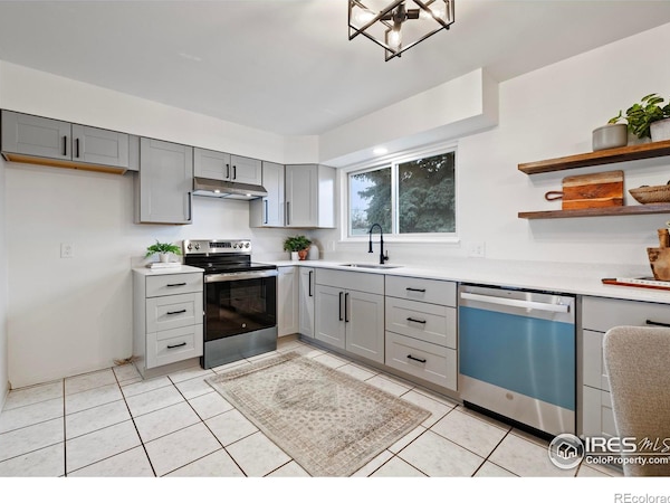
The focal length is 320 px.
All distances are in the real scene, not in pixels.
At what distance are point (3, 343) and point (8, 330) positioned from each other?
0.71 feet

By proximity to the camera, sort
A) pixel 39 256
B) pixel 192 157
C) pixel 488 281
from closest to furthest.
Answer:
pixel 488 281 → pixel 39 256 → pixel 192 157

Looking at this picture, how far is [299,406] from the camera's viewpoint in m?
2.19

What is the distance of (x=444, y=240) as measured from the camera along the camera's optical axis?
2946 millimetres

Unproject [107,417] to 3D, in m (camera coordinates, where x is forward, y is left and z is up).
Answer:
(2.04, 1.47, -1.07)

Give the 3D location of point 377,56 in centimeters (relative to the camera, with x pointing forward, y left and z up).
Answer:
(222, -30, 135)

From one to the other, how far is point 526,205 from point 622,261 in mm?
678

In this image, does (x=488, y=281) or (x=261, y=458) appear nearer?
(x=261, y=458)

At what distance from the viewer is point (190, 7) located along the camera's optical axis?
175cm

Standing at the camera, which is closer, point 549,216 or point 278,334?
point 549,216

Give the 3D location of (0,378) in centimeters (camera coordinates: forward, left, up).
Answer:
(211, 226, -86)

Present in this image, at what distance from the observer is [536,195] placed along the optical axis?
2.41 metres

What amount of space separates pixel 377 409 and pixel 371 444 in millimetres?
369

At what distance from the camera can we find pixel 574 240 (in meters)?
2.24

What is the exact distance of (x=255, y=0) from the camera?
1708 millimetres

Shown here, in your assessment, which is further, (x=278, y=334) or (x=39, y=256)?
(x=278, y=334)

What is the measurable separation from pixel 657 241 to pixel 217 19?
2914 millimetres

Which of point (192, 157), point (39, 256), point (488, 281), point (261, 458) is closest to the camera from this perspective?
point (261, 458)

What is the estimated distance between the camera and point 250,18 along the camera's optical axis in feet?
6.04

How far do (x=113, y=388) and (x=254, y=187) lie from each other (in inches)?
85.3

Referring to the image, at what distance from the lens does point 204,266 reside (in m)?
3.13

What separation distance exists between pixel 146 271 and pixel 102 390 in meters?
0.97

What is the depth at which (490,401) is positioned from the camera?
2.08m
